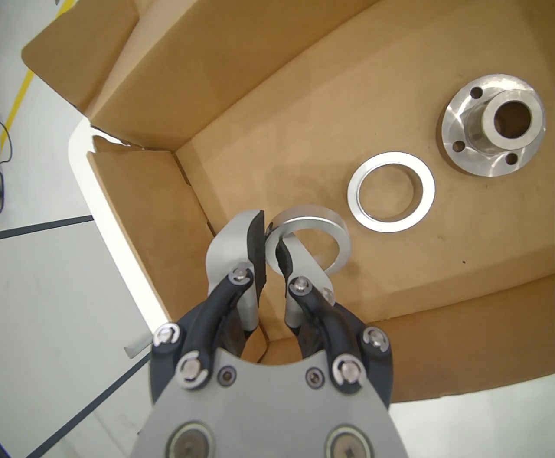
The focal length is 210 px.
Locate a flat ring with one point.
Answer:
[427, 191]

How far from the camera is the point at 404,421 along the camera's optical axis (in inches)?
6.83

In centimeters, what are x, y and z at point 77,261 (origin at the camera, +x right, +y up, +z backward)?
(-42.0, -6.5, -42.8)

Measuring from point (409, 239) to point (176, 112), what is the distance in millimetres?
191

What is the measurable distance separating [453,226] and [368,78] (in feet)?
0.359

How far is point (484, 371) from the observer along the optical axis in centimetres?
9.3

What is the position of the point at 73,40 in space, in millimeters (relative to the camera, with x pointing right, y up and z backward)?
(-158, 154, -144)

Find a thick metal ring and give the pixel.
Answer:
[310, 216]

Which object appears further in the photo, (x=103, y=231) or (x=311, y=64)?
(x=103, y=231)

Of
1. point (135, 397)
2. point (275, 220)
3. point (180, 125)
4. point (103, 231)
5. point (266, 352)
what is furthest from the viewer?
point (135, 397)

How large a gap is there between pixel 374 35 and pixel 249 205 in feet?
0.465

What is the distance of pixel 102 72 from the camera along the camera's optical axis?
15.8cm

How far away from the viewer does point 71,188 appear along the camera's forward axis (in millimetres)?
1420

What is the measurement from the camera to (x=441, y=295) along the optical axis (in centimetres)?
13.9

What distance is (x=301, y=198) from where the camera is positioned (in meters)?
0.159

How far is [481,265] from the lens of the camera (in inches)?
5.00

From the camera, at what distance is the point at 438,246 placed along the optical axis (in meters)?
0.134

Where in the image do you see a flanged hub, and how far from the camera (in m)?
(478, 129), 0.100 m

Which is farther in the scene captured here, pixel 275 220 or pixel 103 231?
pixel 103 231

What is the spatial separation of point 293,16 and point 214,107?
7.8cm
